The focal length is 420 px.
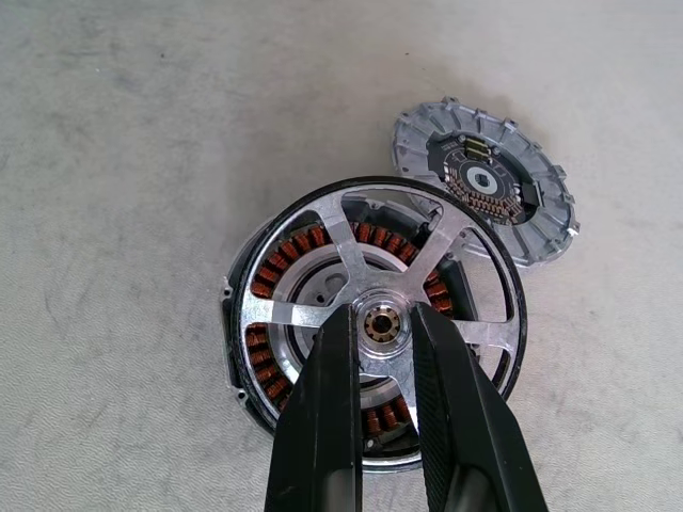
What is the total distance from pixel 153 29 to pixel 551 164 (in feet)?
0.653

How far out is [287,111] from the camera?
194mm

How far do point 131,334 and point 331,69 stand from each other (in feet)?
0.493

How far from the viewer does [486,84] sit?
0.221 metres

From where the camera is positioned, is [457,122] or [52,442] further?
[457,122]

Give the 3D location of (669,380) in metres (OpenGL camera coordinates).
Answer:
(0.146, -0.056, -0.181)

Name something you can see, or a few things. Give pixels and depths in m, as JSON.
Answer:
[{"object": "spoked rotor", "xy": [372, 320], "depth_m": 0.104}, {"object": "lid", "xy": [486, 191], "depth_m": 0.180}, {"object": "housing", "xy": [237, 363], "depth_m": 0.111}]

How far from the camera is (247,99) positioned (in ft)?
0.632

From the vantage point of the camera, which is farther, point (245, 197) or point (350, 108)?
point (350, 108)

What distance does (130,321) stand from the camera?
5.99 inches

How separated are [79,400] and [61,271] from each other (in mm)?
47

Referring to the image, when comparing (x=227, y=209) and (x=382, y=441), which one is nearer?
(x=382, y=441)

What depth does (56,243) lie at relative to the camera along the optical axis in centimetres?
15.7

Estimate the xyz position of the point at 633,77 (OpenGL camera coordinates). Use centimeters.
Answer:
(17.6, 10.3, -24.4)

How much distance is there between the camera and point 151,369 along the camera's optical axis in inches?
5.82

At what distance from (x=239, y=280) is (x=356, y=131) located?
11.1 centimetres

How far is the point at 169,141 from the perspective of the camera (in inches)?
7.04

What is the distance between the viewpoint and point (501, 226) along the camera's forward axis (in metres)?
0.166
